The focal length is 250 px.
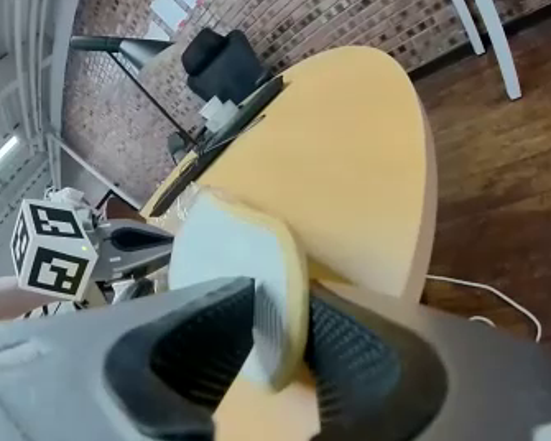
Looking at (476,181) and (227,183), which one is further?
(476,181)

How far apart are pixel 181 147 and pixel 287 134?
8.218 ft

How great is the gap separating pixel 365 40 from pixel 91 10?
2.430 m

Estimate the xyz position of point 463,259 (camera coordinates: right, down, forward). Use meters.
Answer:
(0.624, 0.160, 0.736)

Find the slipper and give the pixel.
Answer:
[242,265]

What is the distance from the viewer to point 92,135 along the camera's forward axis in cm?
321.9

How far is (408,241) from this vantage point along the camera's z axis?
12.8 centimetres

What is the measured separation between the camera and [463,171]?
0.866 metres

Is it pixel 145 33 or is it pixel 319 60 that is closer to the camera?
pixel 319 60

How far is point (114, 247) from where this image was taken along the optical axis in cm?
27.9

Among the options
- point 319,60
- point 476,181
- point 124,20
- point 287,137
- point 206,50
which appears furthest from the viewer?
point 124,20

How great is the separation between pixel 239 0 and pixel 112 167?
149.12 inches

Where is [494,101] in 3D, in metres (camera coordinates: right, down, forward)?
(1.055, -0.503, 0.849)

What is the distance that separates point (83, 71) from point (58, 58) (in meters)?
0.466

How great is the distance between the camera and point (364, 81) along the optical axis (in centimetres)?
25.8

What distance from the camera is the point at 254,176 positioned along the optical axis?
0.328 meters

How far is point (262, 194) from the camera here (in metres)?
0.280

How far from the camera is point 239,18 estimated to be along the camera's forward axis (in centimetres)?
128.8
